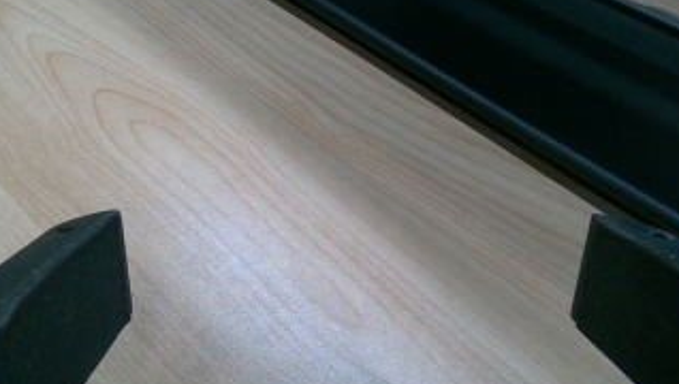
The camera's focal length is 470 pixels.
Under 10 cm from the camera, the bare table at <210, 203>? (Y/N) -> N
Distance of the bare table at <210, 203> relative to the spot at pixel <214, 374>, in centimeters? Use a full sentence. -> Taking depth into account, the spot at pixel <214, 374> and the bare table at <210, 203> are 7.6 cm apart.
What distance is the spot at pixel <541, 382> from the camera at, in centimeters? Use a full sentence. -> The camera sees the spot at pixel <541, 382> at a depth of 18.4 cm.
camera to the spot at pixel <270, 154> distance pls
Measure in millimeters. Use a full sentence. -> The distance from the camera to the spot at pixel <270, 154> is 232 mm.
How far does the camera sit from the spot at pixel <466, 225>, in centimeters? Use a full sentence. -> In camera coordinates, the spot at pixel <466, 225> has a depth of 23.2 cm.
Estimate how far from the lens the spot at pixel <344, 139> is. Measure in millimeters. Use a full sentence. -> The distance between the lens and the spot at pixel <344, 139> is 253 mm.
